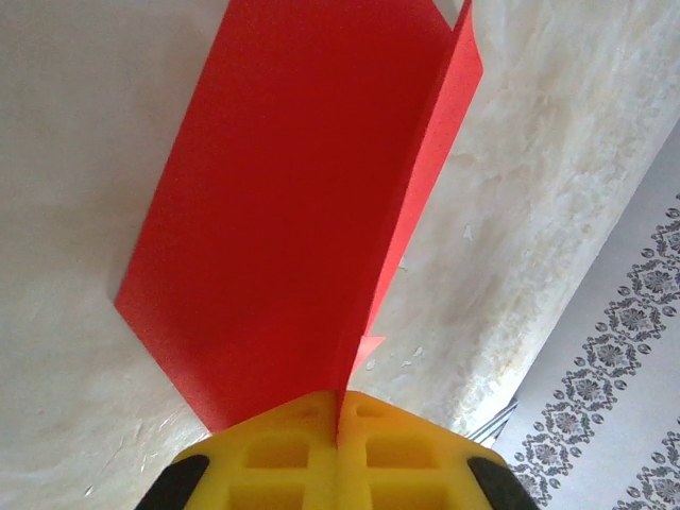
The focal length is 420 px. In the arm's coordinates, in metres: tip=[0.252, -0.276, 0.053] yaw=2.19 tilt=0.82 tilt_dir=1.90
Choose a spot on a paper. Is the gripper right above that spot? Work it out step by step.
Paper: pixel (288, 191)
Going straight down, the gripper lands at: (246, 331)
Offset right in the picture ≈ 0.020 m
Offset up in the picture ≈ 0.034 m
Picture right, in the arm's axes = (cos(yaw), sin(yaw)) = (cos(2.19), sin(2.19)) = (-0.580, 0.814)
Picture up, in the arm's axes = (-sin(yaw), cos(yaw)) = (-0.814, -0.580)
Move = offset right * picture right + offset up * picture up = 0.020 * (-0.580, 0.814) + 0.034 * (-0.814, -0.580) = (-0.039, -0.003) m
New position = tip + move = (0.252, -0.276) + (-0.039, -0.003) = (0.213, -0.279) m
Distance to move = sqrt((-0.039)^2 + (-0.003)^2) = 0.039 m
Lined up (within 0.02 m)? 0.039 >= 0.02, so no
